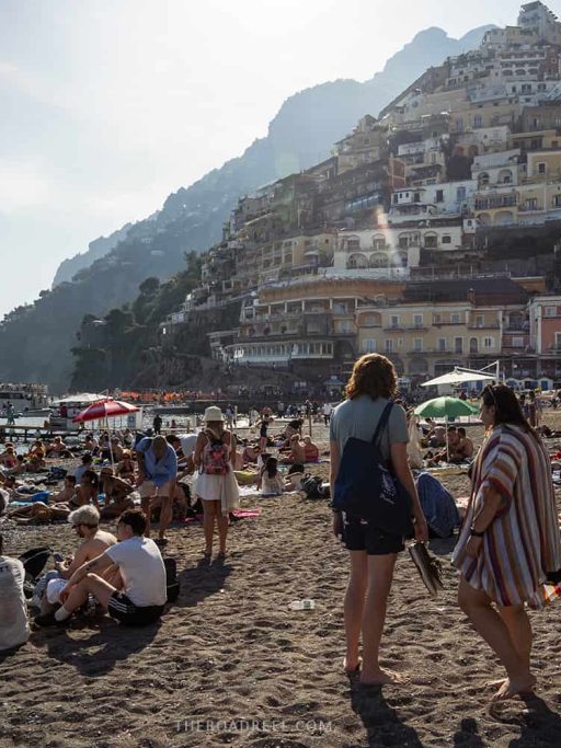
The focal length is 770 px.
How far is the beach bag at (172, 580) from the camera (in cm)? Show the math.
Opposite edges: (170, 557), (174, 602)
Real size ≈ 37.2 cm
Size in the image = √((174 - 170)² + (602 - 557)²) = 45 px
Distance = focal length · real size / size in the image = 770 · 37.2 / 45 = 636.5 cm
